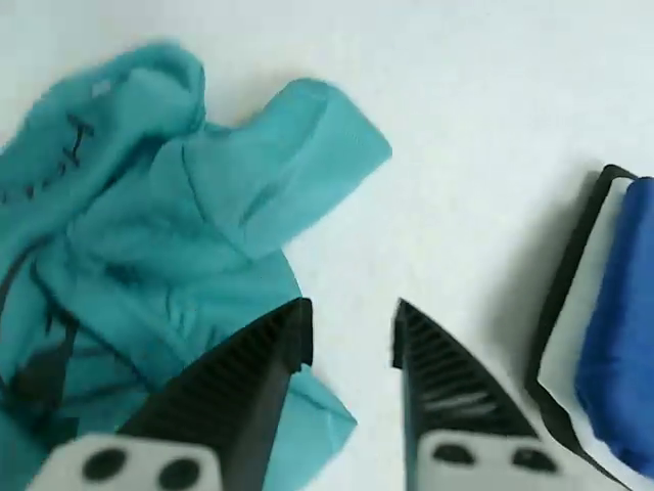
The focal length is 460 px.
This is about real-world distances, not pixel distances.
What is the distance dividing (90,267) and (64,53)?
4.66 inches

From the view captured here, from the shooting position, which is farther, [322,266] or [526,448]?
[322,266]

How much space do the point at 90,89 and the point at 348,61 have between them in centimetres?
13.9

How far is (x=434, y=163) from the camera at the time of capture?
261mm

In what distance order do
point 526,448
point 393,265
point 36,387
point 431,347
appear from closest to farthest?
point 526,448
point 431,347
point 36,387
point 393,265

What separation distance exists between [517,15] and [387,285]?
0.602ft

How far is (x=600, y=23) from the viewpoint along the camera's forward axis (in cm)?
28.6

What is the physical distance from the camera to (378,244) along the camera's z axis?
0.250 metres

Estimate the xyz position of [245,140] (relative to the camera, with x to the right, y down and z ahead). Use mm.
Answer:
(-45, -52, 228)

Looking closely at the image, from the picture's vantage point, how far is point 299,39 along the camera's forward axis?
10.33 inches

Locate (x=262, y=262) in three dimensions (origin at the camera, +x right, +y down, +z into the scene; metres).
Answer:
(-0.039, 0.009, 0.238)

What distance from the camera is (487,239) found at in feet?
0.845

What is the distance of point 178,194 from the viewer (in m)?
0.225

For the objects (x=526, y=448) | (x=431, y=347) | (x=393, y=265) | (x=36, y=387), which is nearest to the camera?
(x=526, y=448)

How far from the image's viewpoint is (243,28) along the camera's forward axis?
0.260m

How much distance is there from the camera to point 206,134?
23.3 cm

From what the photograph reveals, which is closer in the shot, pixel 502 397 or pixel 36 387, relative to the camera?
pixel 502 397

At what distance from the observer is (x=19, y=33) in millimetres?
245

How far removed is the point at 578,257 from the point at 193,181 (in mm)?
202

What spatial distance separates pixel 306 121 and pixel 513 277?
14.2 cm

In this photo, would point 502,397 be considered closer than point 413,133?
Yes

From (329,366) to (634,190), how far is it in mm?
178

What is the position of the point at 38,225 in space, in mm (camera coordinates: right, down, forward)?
(-145, -10, 224)
